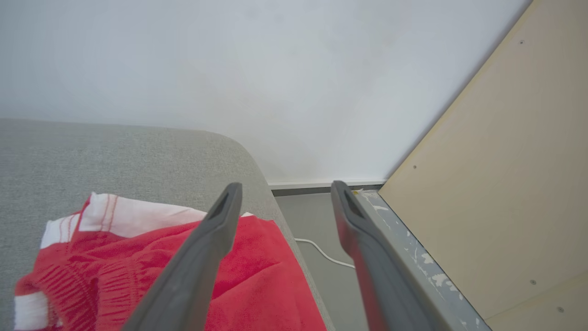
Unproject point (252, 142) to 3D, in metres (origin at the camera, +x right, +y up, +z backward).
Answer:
(-0.111, 0.108, -0.593)

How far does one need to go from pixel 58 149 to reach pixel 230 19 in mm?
335

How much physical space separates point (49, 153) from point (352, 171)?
766mm

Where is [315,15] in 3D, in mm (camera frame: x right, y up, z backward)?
(40, 332, -439)

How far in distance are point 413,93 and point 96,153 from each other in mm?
756

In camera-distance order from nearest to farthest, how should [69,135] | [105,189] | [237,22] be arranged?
[105,189], [69,135], [237,22]

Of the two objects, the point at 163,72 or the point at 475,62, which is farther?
the point at 475,62

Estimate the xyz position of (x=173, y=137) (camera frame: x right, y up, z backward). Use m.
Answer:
(-0.192, 0.073, -0.354)

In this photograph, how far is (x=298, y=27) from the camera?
445 mm

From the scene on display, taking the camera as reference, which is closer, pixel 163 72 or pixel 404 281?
pixel 404 281

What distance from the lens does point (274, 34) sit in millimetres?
439

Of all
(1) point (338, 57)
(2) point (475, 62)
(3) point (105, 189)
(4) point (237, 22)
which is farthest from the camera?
(2) point (475, 62)

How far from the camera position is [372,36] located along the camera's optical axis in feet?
1.66

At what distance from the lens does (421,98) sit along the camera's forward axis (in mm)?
698

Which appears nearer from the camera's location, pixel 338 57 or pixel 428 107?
pixel 338 57

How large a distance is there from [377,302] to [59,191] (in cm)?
29.4

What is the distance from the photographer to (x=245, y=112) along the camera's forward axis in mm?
527

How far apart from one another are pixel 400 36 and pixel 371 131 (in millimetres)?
265

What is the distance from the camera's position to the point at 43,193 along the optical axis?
0.20 meters

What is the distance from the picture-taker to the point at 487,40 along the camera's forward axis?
63.1 cm

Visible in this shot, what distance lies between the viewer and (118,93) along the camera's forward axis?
41.1cm

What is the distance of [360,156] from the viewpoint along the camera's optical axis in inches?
31.03

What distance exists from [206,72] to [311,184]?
0.48 metres
